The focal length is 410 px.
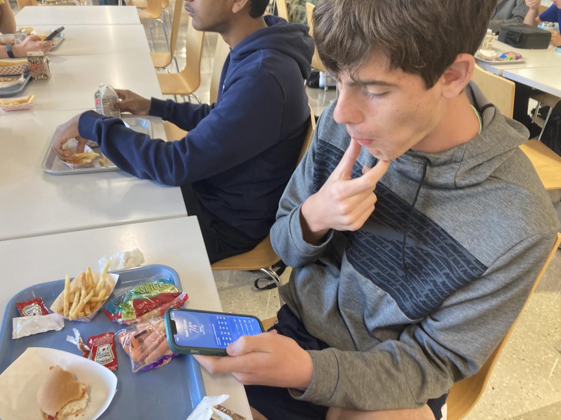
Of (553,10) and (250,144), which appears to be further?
(553,10)

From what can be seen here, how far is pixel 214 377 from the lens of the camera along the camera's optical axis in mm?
624

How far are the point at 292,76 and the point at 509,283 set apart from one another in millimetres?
741

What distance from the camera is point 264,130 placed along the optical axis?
1.09 metres

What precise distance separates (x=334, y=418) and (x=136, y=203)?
0.64 m

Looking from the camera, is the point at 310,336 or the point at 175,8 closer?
the point at 310,336

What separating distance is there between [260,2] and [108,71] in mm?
830

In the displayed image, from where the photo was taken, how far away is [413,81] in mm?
576

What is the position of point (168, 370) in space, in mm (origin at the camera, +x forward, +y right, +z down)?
(637, -174, 248)

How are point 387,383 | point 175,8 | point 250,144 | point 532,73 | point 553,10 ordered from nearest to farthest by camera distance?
1. point 387,383
2. point 250,144
3. point 532,73
4. point 175,8
5. point 553,10

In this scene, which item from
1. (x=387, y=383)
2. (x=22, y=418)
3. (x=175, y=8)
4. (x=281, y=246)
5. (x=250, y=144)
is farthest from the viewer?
(x=175, y=8)

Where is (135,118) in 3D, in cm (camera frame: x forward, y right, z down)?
(137, -48, -30)

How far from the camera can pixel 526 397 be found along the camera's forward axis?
1.45m

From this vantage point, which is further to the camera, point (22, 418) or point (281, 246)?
point (281, 246)

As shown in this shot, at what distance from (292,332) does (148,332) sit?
1.23 ft

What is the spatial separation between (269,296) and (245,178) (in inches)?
28.8

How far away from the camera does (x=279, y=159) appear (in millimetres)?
1232

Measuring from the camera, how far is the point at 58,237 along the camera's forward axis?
0.85 meters

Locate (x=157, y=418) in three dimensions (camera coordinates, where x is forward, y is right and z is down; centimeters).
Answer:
(58, -17, 30)

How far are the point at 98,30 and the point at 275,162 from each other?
1.67 metres

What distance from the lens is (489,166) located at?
2.15 ft

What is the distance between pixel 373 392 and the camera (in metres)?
0.70

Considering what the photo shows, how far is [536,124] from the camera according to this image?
276cm
